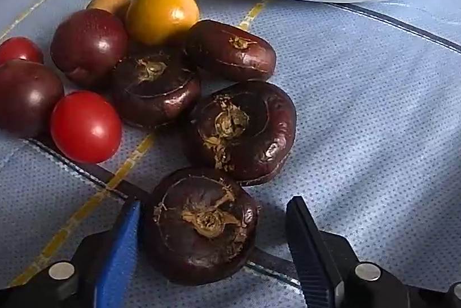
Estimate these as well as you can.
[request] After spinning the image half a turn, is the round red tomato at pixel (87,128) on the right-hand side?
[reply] Yes.
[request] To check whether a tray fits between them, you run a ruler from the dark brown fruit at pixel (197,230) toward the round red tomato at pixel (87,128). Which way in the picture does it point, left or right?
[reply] Left.
